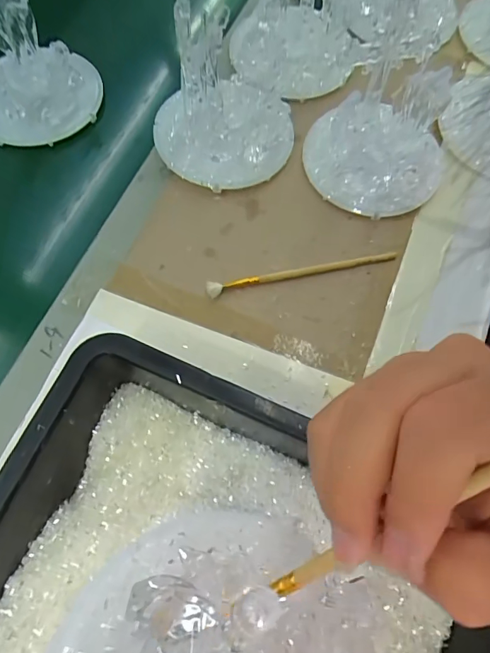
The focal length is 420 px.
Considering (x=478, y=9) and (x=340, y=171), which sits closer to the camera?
(x=340, y=171)

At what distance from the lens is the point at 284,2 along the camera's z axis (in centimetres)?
45.9

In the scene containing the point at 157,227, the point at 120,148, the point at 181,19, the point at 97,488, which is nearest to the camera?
the point at 97,488

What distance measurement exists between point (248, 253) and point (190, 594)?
0.899ft

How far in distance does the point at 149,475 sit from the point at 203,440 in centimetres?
4.2

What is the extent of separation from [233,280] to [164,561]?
24.2cm

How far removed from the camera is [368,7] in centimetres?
46.3

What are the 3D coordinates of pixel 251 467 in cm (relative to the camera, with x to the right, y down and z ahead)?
(0.4, 9.4, 27.8)

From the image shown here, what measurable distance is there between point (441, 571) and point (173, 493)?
197mm

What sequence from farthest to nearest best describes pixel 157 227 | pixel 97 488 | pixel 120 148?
pixel 120 148
pixel 157 227
pixel 97 488

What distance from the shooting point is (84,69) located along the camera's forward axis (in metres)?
0.459

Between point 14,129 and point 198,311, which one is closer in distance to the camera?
point 198,311

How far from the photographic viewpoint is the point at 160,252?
37.8 centimetres

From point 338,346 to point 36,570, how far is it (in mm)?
256

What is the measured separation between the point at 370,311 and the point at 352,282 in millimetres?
30

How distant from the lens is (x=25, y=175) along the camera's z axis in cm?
46.2

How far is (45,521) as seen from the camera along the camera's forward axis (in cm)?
26.0

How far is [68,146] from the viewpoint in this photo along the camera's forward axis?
18.29 inches

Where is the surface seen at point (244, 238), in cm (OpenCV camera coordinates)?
(0.0, -7.6, 37.8)

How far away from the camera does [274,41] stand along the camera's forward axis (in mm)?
428

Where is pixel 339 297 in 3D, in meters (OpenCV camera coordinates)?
(0.081, -0.024, 0.359)

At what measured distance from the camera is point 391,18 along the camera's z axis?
316 mm

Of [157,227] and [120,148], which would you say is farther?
[120,148]
